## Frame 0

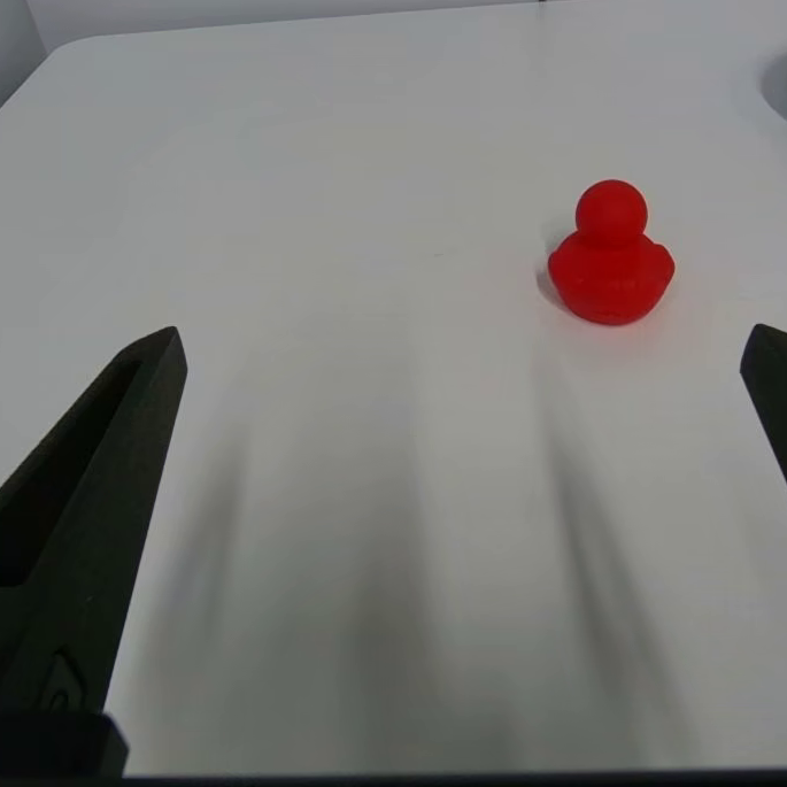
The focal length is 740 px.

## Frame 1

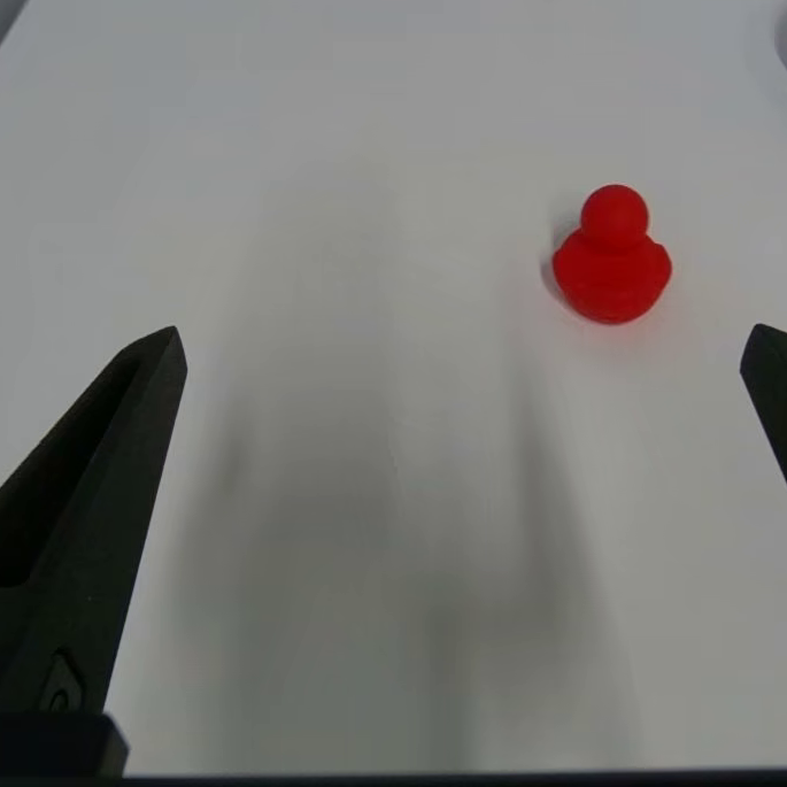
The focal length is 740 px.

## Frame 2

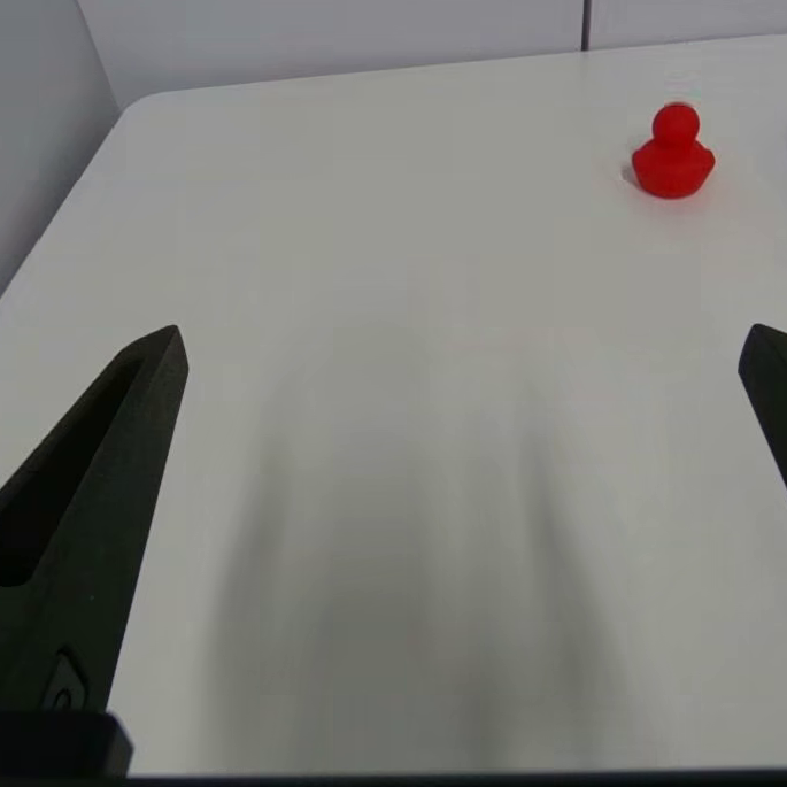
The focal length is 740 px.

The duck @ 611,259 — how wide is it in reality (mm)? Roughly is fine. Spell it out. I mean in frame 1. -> forty-two millimetres
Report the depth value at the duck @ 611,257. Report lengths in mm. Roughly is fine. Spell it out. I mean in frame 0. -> two hundred seventy millimetres
